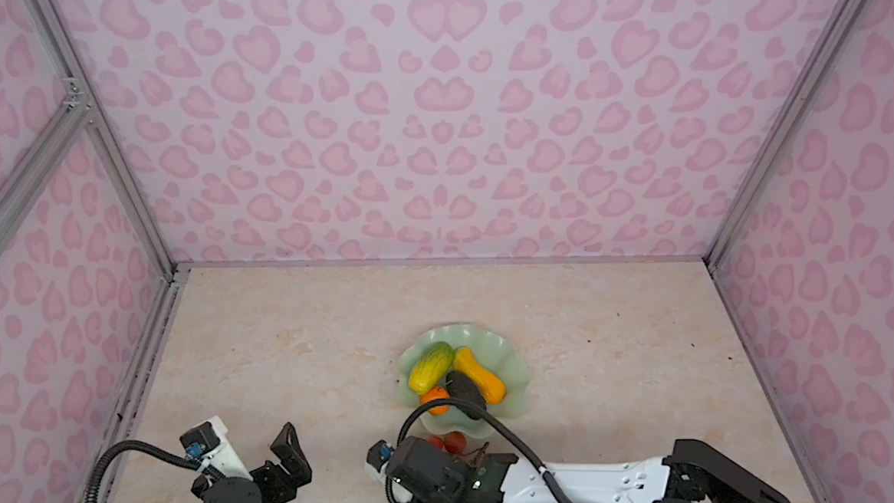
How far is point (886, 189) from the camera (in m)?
0.835
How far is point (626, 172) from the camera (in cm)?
110.9
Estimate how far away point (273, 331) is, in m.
1.125
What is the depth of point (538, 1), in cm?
87.5
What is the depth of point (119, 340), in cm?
111.0
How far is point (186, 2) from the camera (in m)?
0.869
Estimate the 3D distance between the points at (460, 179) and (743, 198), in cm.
55.7
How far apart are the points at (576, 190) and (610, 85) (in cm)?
21.8
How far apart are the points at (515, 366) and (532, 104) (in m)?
0.458
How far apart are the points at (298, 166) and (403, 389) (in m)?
0.471
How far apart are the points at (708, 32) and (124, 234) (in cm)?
109.3
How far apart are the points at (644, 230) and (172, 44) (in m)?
0.961
